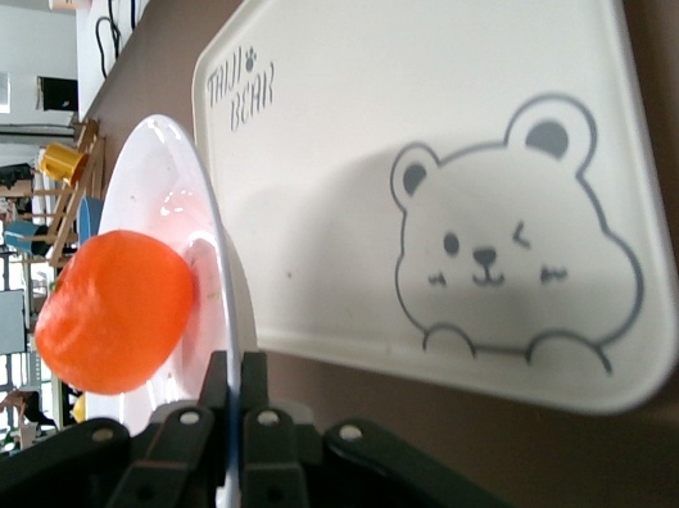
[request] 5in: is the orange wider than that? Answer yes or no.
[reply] No
